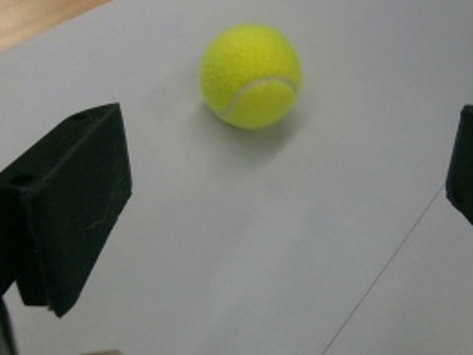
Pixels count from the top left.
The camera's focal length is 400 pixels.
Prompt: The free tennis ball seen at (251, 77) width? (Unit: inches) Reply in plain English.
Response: From the image, the width of the free tennis ball seen at (251, 77) is estimated at 2.4 in.

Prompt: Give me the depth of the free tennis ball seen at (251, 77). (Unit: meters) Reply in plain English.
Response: Seen from the camera, the free tennis ball seen at (251, 77) lies at a depth of 0.229 m.

